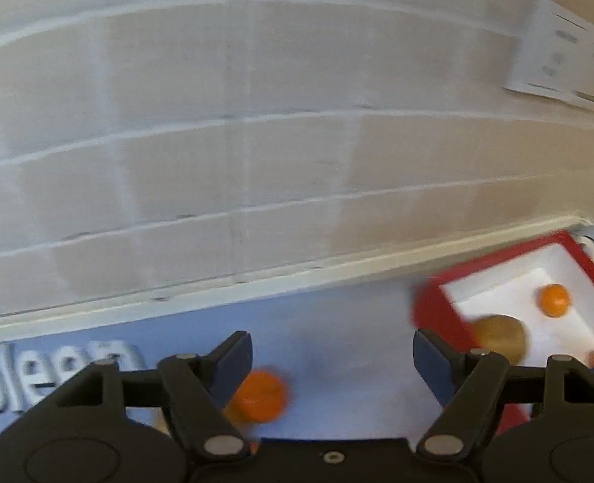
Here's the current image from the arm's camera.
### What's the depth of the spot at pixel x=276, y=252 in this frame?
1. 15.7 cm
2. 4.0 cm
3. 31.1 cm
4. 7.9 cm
3

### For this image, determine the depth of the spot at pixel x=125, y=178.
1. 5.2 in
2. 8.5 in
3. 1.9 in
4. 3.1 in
2

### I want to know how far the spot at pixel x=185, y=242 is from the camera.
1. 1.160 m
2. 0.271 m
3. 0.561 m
2

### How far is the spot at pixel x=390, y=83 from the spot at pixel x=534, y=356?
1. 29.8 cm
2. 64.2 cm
1

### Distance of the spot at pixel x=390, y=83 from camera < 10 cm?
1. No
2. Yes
1

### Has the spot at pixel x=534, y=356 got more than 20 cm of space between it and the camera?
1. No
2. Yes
2

